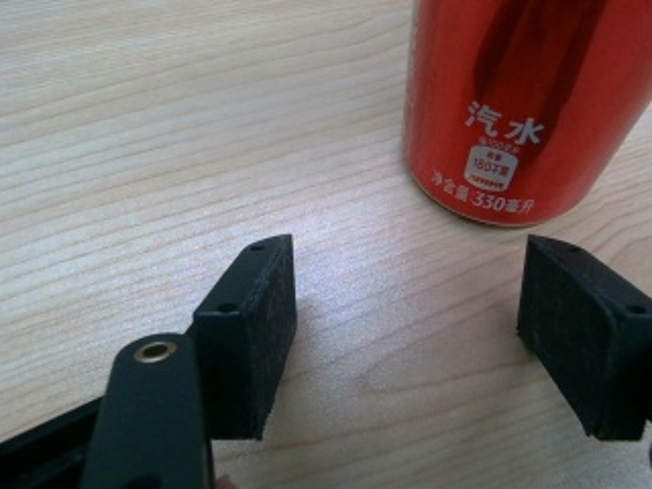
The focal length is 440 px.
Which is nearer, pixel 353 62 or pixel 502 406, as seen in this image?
pixel 502 406

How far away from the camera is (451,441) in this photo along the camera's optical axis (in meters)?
0.09

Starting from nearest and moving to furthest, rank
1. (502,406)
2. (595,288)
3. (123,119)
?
1. (595,288)
2. (502,406)
3. (123,119)

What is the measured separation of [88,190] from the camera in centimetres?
13.6

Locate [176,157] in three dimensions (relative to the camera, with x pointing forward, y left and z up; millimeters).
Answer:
(140, 45, 26)

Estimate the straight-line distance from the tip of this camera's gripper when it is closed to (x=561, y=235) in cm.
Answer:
4.6

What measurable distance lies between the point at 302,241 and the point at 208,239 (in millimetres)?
26

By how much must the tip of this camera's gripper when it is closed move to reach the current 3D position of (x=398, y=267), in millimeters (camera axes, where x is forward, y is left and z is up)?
(3, 1, 1)

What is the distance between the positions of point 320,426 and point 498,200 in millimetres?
67

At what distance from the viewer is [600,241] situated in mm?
114

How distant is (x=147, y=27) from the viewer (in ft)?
0.57

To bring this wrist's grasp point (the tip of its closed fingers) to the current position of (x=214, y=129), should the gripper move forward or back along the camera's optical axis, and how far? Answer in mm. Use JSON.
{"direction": "forward", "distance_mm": 32}

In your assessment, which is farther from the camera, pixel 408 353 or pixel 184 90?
pixel 184 90

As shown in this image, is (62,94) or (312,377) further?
(62,94)

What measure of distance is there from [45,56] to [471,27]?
160mm

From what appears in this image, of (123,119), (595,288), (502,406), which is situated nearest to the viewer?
(595,288)

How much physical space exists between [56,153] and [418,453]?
13.6 centimetres

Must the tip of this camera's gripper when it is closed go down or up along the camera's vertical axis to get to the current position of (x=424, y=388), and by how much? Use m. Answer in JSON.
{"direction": "down", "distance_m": 0.025}

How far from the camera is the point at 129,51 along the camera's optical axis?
168 millimetres

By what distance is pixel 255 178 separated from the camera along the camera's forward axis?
0.13 meters

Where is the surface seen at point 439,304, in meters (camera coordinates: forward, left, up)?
(0.109, -0.028, -0.015)

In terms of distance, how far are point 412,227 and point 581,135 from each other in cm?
4.8

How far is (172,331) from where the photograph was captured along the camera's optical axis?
0.364 ft

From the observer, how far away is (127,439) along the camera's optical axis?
0.170ft

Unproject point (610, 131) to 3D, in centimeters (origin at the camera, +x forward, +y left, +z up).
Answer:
(8.7, -6.0, 2.4)

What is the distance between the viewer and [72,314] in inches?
4.55
